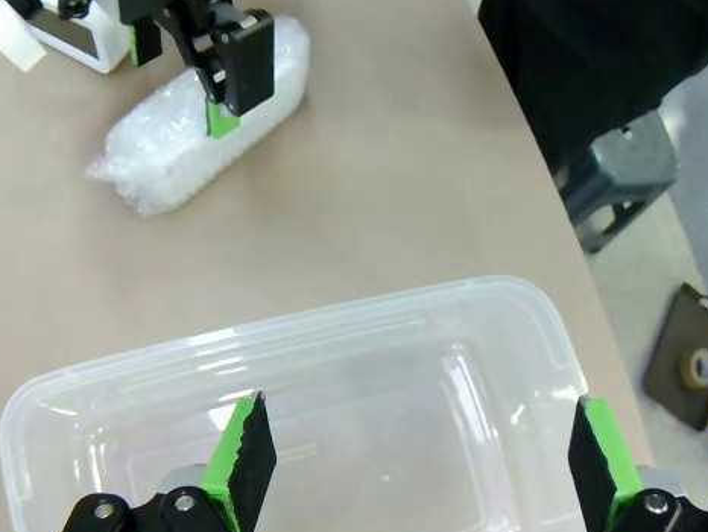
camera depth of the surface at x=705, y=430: 136 centimeters
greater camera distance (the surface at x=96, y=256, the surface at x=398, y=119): The surface at x=398, y=119
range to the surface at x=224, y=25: 26 centimeters
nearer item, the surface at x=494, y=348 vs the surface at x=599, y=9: The surface at x=494, y=348
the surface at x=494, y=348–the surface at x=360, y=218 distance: 14 centimeters
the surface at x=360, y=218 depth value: 42 centimeters
